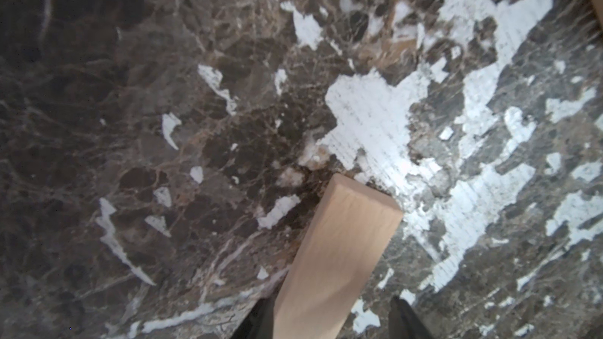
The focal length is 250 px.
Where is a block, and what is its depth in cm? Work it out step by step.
Position in the image: (356, 220)
Edges: (292, 263), (359, 296)
Apparent size = sqrt((359 - 292)^2 + (296 - 263)^2) = 75 px
Physical size: about 3.1 cm
Depth = focal length * physical size / apparent size = 250 * 3.1 / 75 = 10.3 cm
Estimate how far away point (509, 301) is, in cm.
12.9
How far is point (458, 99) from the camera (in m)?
0.10
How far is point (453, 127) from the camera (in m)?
0.10
